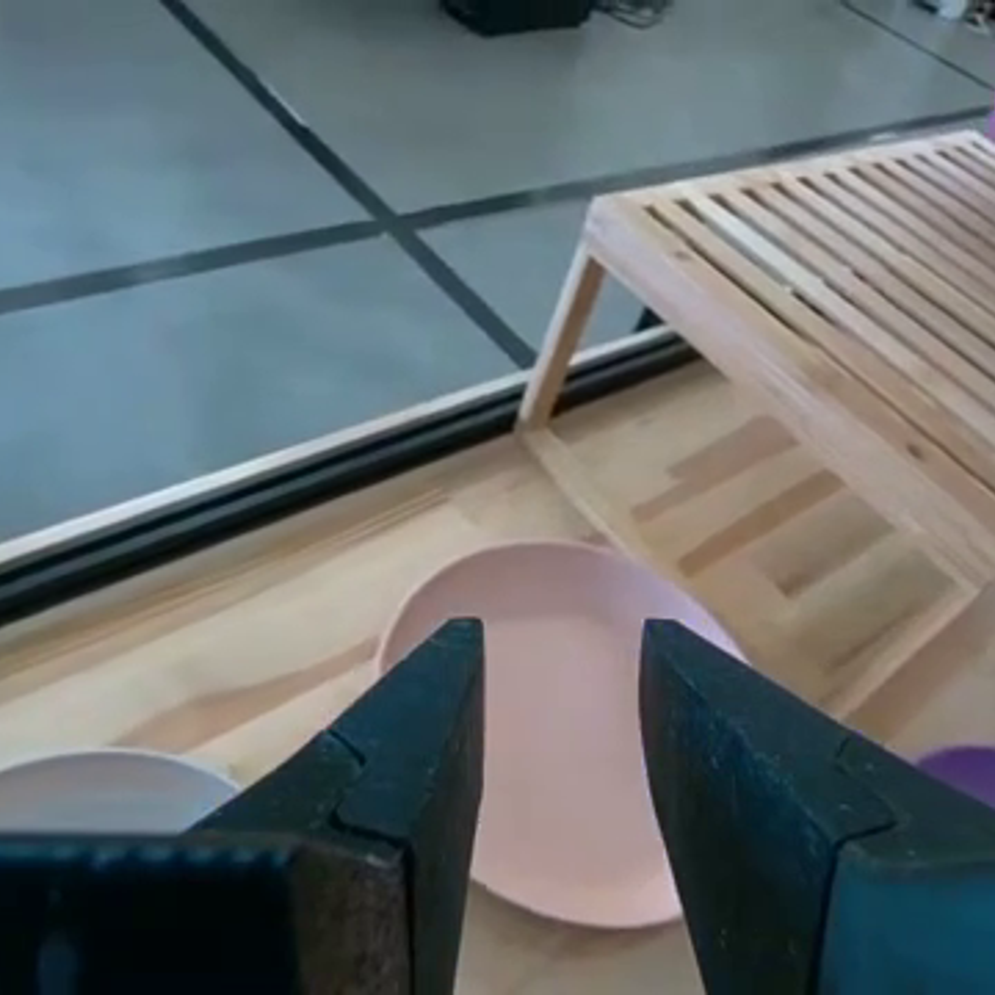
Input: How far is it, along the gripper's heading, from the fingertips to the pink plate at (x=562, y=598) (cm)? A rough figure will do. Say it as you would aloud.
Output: thirty-five centimetres
